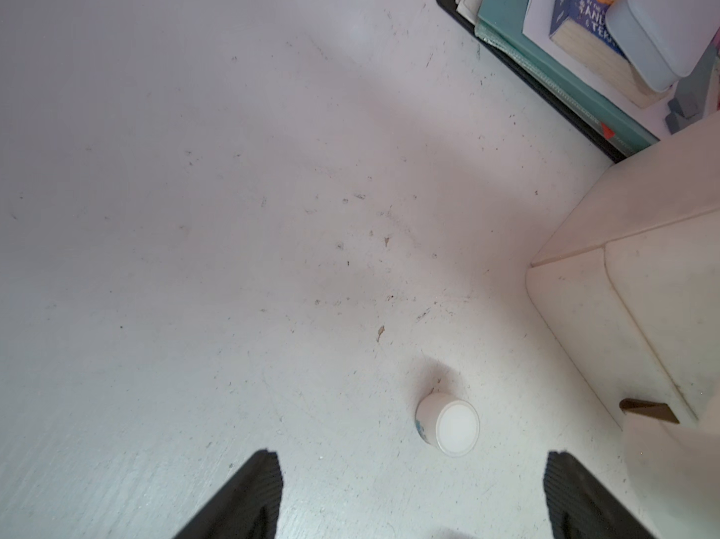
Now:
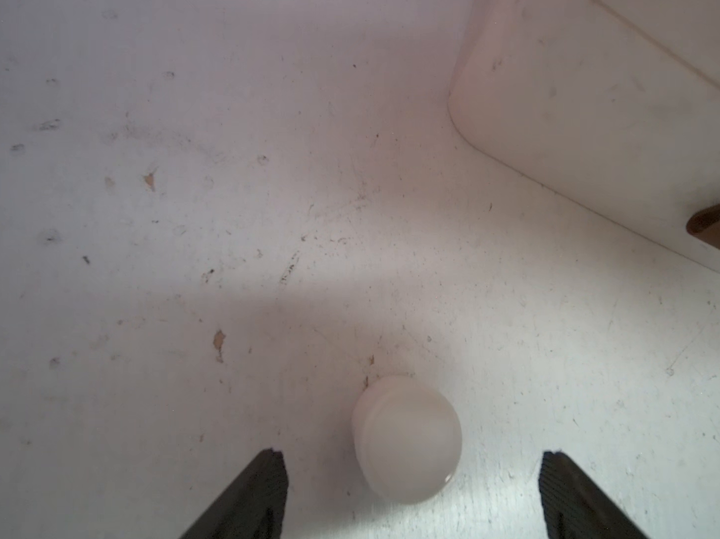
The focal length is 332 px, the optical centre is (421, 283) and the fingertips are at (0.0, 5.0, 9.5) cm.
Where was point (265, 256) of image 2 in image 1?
[416, 302]
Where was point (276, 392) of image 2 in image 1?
[392, 370]
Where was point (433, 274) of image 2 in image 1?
[484, 354]
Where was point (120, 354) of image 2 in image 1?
[341, 313]
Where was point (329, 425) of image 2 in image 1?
[408, 401]
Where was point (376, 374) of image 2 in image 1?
[437, 389]
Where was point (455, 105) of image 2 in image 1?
[531, 275]
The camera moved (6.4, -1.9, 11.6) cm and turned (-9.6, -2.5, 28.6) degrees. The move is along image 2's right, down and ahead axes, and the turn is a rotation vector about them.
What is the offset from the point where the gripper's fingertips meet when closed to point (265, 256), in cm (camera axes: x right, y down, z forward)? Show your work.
Match in image 1: (416, 302)
Lens distortion: small
Corrected for the turn = (416, 302) rotated by (9.6, 2.5, -28.6) degrees = (426, 245)
Disparity in x = 426 - 265 = 161 px
Pixels from centre = 426 - 421 = 5 px
Depth = (focal length * move right - pixels from centre * move ahead) / disparity = (332 * 6.4 - 5 * 11.6) / 161 = (2124.8 - 58) / 161 = 2066.8 / 161 = 12.8 cm
Right of the camera = (x - centre x) * depth / focal length = (265 - 421) * 12.8 / 332 = -6.0 cm
Down from the camera = (y - centre y) * depth / focal length = (256 - 283) * 12.8 / 332 = -1.0 cm
From the fingertips = (right, down, depth) - fingertips = (-6.0, -1.0, 12.8) - (0.0, 5.0, 9.5) = (-6.0, -6.0, 3.3) cm
Would closing now pinch that exact spot? no
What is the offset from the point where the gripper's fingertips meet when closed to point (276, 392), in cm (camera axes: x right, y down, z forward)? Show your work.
Match in image 1: (392, 370)
Lens distortion: small
Corrected for the turn = (392, 370) rotated by (9.6, 2.5, -28.6) degrees = (437, 314)
Disparity in x = 437 - 276 = 161 px
Pixels from centre = 437 - 421 = 16 px
Depth = (focal length * move right - pixels from centre * move ahead) / disparity = (332 * 6.4 - 16 * 11.6) / 161 = (2124.8 - 185.6) / 161 = 1939.2 / 161 = 12.0 cm
Right of the camera: about -5.2 cm
Down from the camera: about 3.7 cm
From the fingertips = (right, down, depth) - fingertips = (-5.2, 3.7, 12.0) - (0.0, 5.0, 9.5) = (-5.2, -1.3, 2.5) cm
Would closing now pinch that exact spot? no
